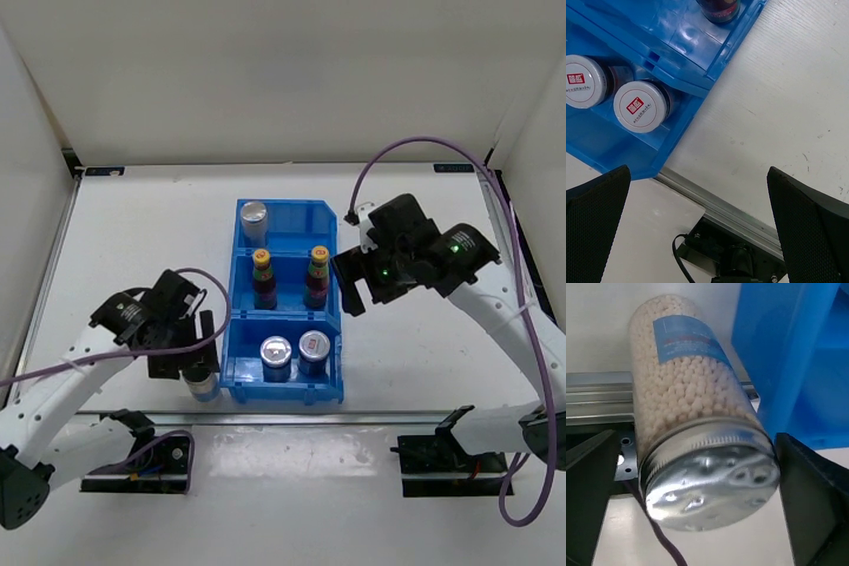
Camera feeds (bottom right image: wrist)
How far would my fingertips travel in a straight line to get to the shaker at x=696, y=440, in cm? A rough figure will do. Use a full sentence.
From the end effector fingertips to the shaker at x=696, y=440 it is 4 cm.
